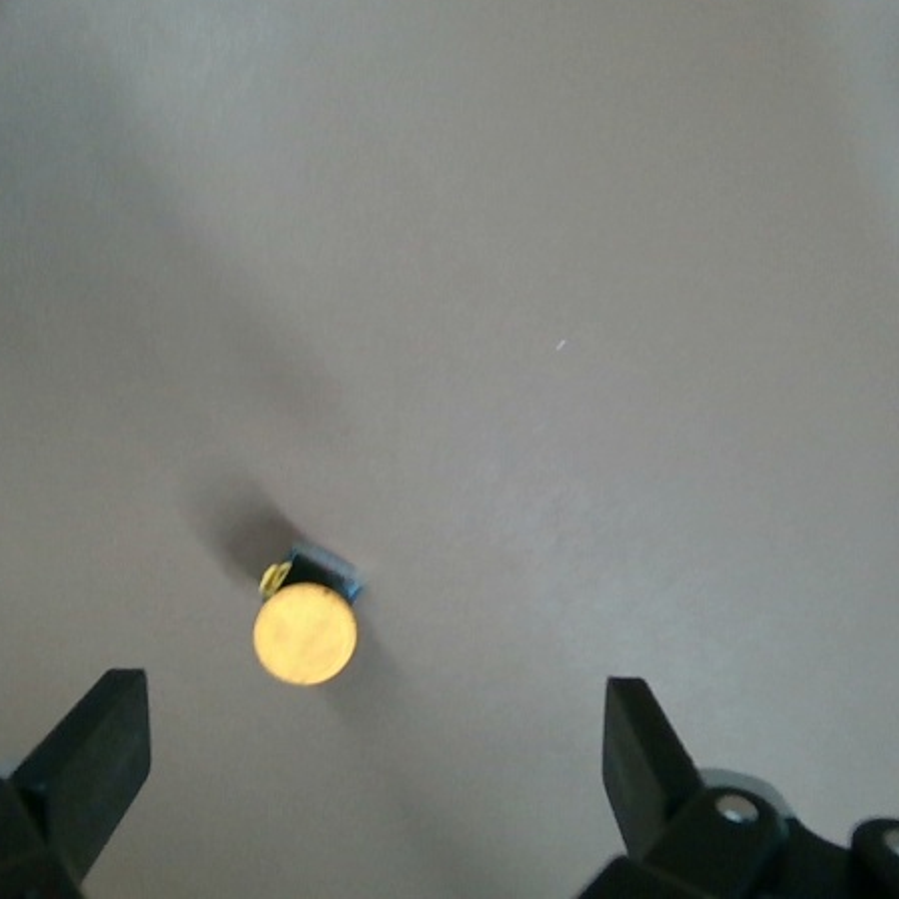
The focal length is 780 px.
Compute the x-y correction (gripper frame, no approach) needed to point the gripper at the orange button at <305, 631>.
3.6 centimetres to the left; 2.6 centimetres down
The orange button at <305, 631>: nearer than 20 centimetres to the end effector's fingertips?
yes
